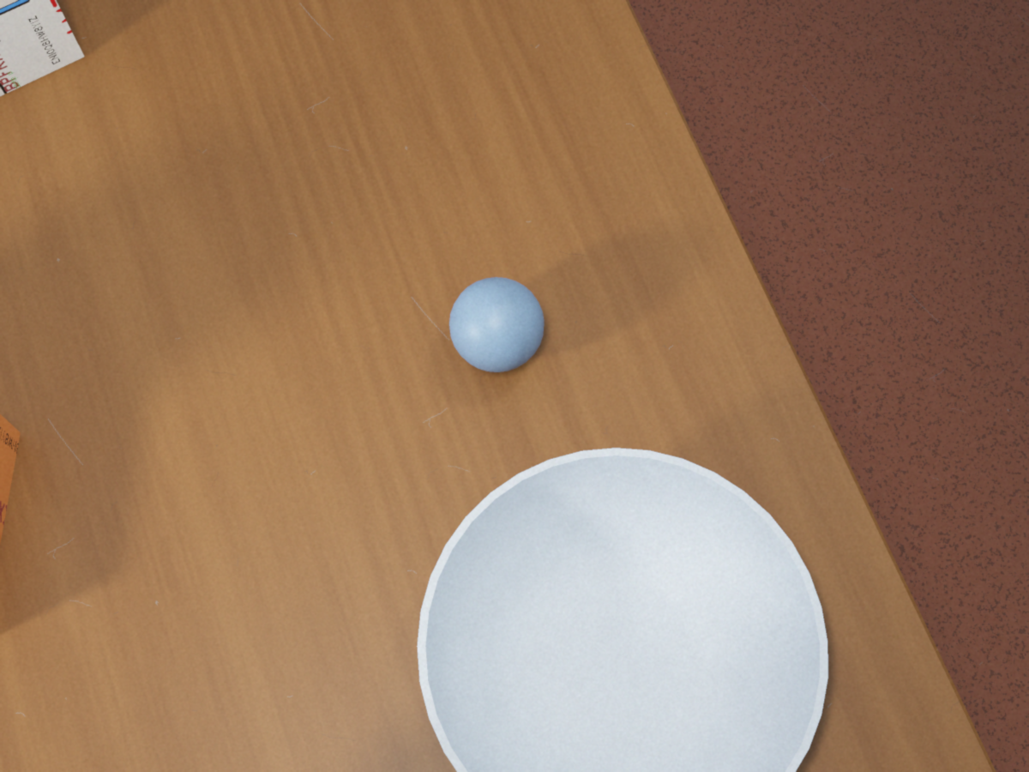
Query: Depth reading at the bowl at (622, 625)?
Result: 54.2 cm
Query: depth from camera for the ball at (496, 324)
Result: 54.9 cm
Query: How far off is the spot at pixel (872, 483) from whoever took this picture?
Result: 144.9 cm
